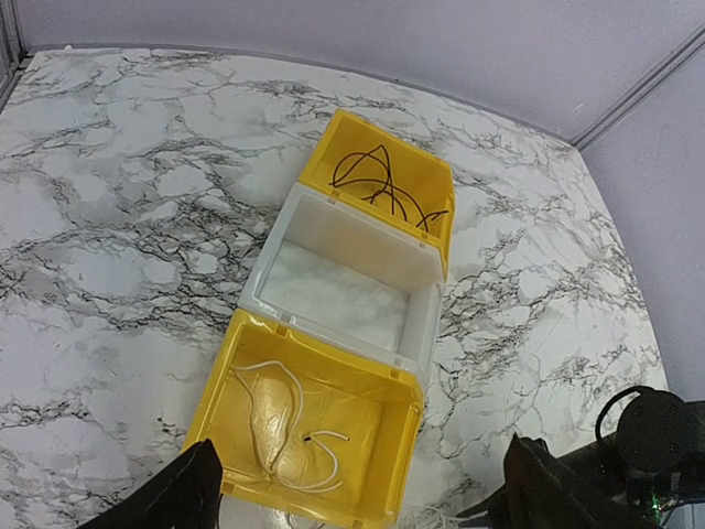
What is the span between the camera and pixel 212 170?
368 millimetres

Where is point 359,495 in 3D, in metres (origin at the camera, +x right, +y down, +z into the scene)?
(0.000, 0.195, 0.285)

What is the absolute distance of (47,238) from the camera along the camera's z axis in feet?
0.877

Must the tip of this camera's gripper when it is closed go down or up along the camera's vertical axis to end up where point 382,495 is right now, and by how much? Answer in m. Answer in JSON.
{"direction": "down", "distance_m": 0.127}

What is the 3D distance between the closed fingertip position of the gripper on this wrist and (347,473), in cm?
23.2

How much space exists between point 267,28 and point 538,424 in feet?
2.146

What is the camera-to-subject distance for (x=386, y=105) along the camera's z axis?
52.9cm

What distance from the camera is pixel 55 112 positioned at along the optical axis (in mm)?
314

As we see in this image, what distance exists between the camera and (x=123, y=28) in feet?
1.261

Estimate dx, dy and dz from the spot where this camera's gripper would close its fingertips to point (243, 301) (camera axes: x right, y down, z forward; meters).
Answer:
(-0.080, -0.033, 0.153)

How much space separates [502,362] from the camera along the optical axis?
0.410 m

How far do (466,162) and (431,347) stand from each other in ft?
1.092

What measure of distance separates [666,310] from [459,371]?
600mm

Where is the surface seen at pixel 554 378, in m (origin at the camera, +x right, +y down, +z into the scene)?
(0.259, 0.142, 0.434)

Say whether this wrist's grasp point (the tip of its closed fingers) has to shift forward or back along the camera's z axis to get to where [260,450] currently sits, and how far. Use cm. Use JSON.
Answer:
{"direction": "forward", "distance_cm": 18.0}

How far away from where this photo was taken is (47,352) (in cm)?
23.4

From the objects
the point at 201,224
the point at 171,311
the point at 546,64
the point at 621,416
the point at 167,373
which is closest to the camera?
the point at 621,416

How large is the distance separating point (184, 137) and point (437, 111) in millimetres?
407

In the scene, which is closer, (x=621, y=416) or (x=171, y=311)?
(x=621, y=416)

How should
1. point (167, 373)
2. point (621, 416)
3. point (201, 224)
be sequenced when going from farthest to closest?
point (201, 224) → point (167, 373) → point (621, 416)

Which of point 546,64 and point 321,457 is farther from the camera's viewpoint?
point 546,64

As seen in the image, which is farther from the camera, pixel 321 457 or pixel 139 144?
pixel 139 144

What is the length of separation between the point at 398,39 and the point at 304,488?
61.1 cm

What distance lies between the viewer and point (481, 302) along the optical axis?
0.435 meters

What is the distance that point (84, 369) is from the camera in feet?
0.798

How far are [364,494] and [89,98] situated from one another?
20.77 inches

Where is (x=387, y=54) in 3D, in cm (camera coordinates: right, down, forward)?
(4.6, -35.5, 53.8)
